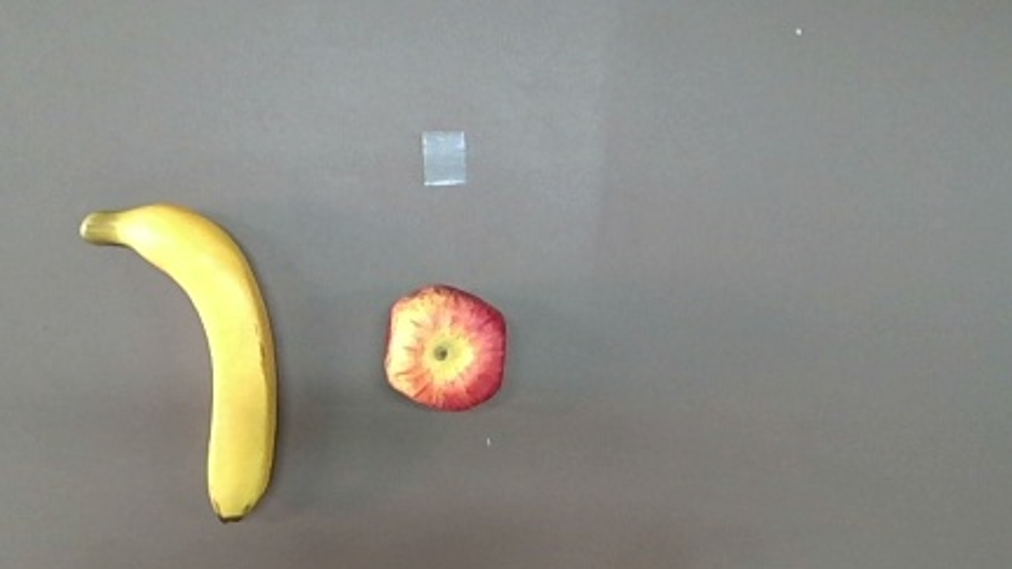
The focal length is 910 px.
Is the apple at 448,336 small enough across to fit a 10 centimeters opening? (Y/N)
Y.
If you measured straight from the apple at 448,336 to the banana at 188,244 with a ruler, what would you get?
15.2 centimeters.
